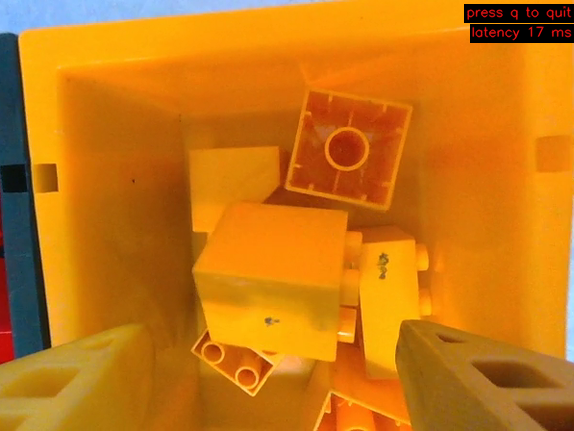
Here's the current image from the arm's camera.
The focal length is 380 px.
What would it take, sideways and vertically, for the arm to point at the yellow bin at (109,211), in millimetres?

left 45 millimeters / up 24 millimeters

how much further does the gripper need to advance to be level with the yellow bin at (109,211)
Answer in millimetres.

24 millimeters

